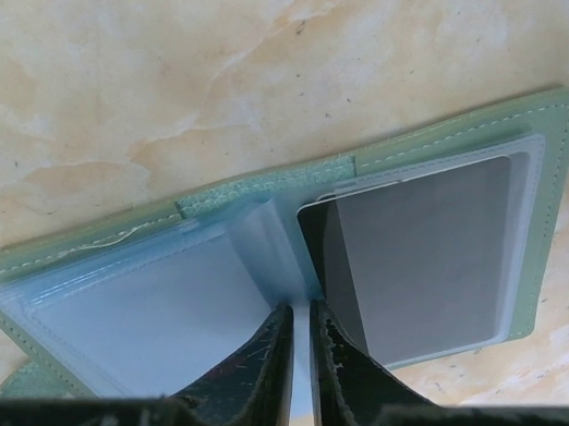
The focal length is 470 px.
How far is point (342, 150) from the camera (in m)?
0.12
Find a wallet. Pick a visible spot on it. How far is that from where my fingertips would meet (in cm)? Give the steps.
Where the fingertips would meet: pixel (300, 308), depth: about 14.9 cm
Wallet: pixel (128, 299), depth: about 12.5 cm
Ahead = object depth - fingertip depth = 12.5 - 14.9 = -2.4 cm
Right of the fingertips: about -4.5 cm
Down from the fingertips: about -0.6 cm
Distance = sqrt(ahead^2 + right^2 + down^2) = sqrt((-2.4)^2 + (-4.5)^2 + (-0.6)^2) = 5.1 cm
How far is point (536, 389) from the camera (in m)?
0.24
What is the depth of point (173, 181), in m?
0.11
